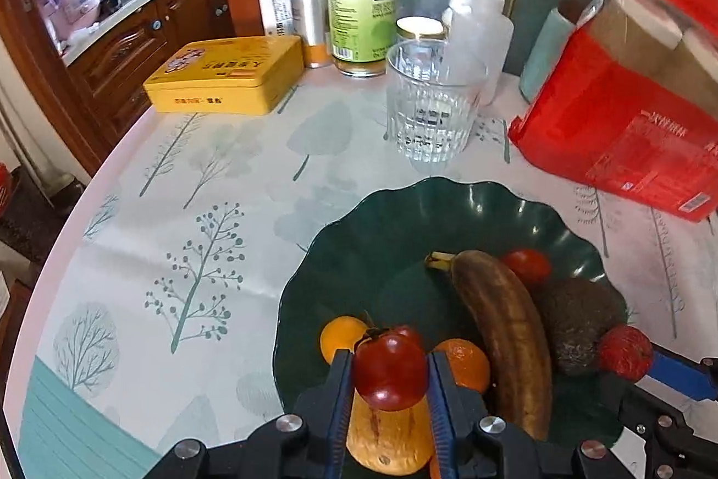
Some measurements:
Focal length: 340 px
Q1. Quick check: width of the cherry tomato at [391, 378] in meters?
A1. 0.025

Q2. Please tell me the depth of the dark green scalloped plate as seen from the camera. Give it in meters.
A2. 0.227

Q3. Between the cherry tomato at [391, 378] and the yellow tin, which is nearer the lens?
A3. cherry tomato

Q4. Tell me how far into the scene the yellow fruit at [345, 330] sits, measured from the camera. Give it in meters.
A4. 0.187

